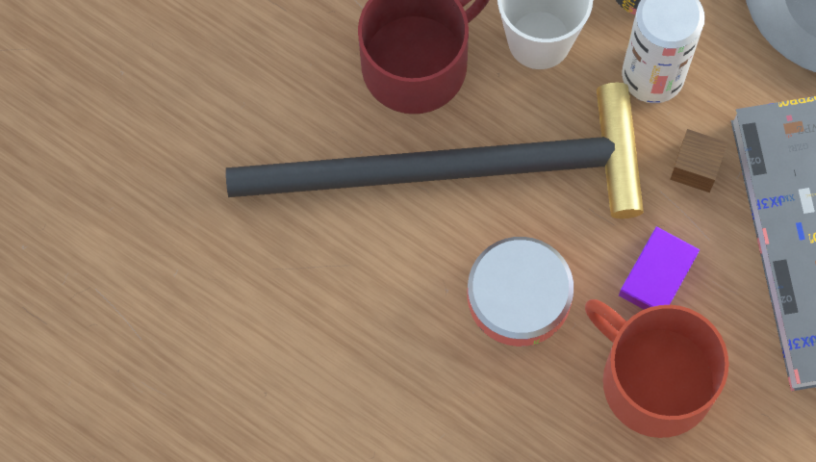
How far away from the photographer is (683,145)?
1652 millimetres

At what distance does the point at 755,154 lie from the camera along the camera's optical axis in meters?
1.655

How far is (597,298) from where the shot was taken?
1653 millimetres

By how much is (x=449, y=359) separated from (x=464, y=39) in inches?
10.18

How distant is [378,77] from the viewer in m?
1.644

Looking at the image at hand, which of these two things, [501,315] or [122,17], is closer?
[501,315]

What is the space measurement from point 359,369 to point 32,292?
27.7 centimetres

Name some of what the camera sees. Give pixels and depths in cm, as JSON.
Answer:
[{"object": "can", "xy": [520, 291], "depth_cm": 161.9}, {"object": "hammer", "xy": [471, 163], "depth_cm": 166.1}]

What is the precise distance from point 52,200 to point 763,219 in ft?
1.920

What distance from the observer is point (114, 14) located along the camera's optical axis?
172.8 centimetres

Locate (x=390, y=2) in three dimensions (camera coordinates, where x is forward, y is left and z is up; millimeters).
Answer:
(1678, 15, 190)

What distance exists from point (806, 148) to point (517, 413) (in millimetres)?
322

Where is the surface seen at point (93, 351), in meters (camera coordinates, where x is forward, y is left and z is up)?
(1.646, 0.255, -0.098)

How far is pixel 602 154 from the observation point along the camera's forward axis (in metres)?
1.662

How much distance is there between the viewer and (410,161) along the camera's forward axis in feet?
5.450

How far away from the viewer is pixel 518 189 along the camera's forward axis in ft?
5.511
